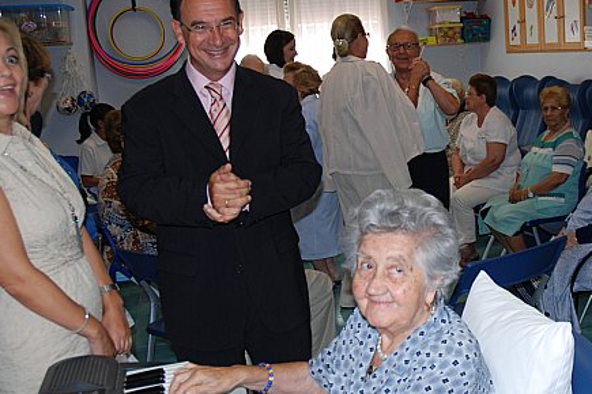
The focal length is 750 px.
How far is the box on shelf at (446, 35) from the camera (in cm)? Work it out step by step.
Edge pixels: (430, 33), (462, 33)
Real size ≈ 32.8 cm
Size in the image = 462 − 430 = 32 px
Depth = focal length × real size ÷ size in the image = 750 × 32.8 ÷ 32 = 768.7 cm
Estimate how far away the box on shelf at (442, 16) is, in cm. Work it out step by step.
Edge pixels: (428, 15), (461, 13)
Real size ≈ 33.8 cm
Size in the image = √((461 − 428)² + (15 − 13)²) = 33 px
Depth = focal length × real size ÷ size in the image = 750 × 33.8 ÷ 33 = 768.2 cm
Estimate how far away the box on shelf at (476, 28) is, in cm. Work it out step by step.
Edge pixels: (461, 28), (491, 28)
Real size ≈ 30.7 cm
Size in the image = 491 − 461 = 30 px
Depth = focal length × real size ÷ size in the image = 750 × 30.7 ÷ 30 = 767.5 cm
